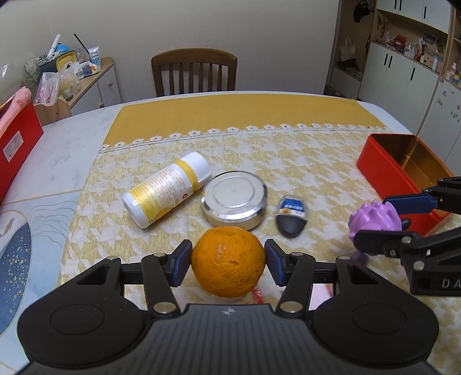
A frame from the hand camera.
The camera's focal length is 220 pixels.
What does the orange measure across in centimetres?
4.7 centimeters
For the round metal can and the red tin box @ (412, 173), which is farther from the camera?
The red tin box
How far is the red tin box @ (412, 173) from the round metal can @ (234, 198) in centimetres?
39.5 centimeters
